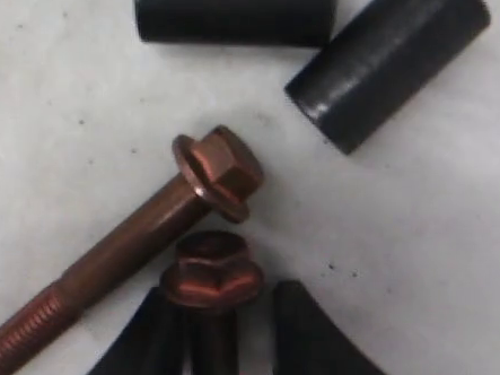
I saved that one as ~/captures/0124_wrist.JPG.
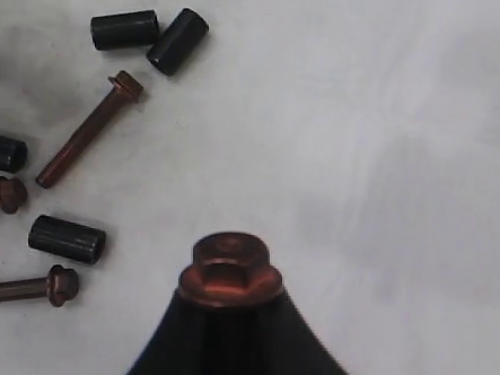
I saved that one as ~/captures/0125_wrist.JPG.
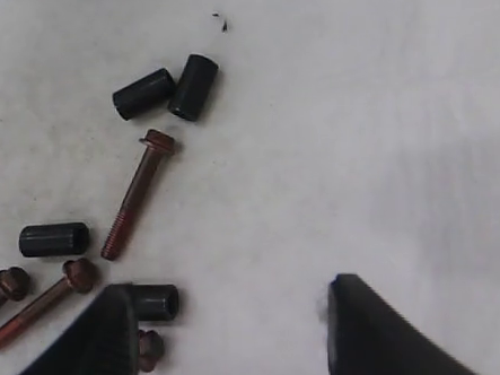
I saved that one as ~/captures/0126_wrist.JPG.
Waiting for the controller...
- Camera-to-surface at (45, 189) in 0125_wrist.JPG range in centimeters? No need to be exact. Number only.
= 29
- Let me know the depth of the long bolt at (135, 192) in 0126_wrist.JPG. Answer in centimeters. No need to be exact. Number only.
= 30
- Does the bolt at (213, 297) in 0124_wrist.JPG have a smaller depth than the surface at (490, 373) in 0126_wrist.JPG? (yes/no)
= yes
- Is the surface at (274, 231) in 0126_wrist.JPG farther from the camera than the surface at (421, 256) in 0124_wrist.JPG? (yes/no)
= yes
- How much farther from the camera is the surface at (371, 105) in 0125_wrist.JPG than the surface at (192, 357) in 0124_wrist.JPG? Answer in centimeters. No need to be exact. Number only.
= 17
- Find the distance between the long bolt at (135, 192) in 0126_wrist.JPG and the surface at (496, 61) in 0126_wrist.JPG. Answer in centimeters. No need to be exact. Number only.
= 19
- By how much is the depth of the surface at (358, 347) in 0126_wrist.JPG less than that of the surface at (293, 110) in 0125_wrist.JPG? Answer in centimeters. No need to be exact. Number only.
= 19
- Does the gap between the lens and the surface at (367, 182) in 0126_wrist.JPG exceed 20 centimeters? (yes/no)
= yes
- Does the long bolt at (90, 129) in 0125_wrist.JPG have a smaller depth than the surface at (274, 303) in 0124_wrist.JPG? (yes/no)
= no
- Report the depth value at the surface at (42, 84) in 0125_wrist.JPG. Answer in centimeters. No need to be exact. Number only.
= 29
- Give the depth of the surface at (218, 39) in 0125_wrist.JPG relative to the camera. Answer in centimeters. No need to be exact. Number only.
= 29
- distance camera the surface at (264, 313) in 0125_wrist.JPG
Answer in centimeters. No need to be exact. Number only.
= 10
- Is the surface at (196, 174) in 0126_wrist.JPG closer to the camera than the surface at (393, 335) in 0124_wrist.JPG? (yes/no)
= no
